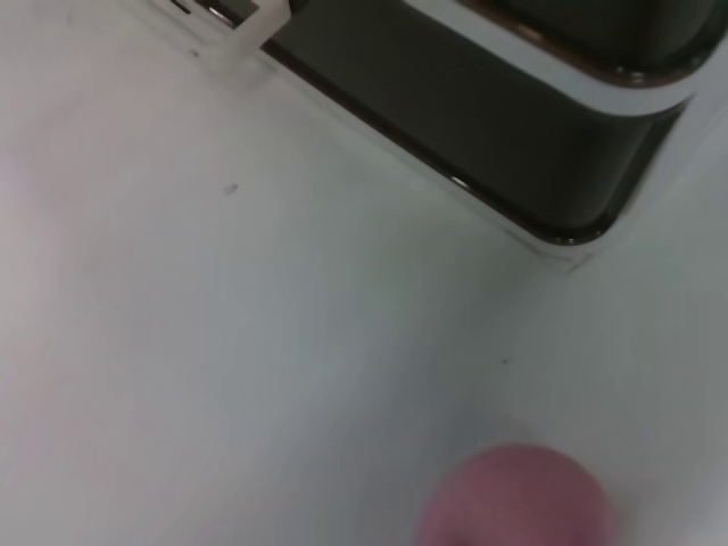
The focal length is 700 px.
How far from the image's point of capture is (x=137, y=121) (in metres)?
0.286

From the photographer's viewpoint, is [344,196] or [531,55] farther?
[344,196]

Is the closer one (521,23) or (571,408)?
(521,23)

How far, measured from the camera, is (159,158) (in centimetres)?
27.8

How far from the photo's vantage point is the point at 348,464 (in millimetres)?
225

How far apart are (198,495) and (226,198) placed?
10.6cm

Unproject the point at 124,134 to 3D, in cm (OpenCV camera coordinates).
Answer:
(-8.8, -5.3, 28.5)

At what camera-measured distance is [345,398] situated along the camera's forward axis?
0.763 feet

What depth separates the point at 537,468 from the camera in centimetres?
20.8

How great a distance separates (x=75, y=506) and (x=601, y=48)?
208mm

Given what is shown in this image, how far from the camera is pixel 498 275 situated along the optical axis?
9.40 inches

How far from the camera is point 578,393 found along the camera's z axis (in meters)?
0.221

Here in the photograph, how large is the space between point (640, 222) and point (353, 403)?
0.113m

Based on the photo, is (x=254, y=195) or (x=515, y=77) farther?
(x=254, y=195)

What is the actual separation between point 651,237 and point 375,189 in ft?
0.309

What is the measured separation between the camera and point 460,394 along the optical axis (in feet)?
0.745

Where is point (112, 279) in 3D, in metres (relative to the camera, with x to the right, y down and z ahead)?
(-0.086, 0.005, 0.262)

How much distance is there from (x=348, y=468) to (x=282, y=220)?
91 mm

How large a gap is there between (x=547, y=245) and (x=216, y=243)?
0.117 metres

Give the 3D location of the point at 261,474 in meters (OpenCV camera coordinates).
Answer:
(-0.027, 0.067, 0.228)

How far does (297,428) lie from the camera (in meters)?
0.232
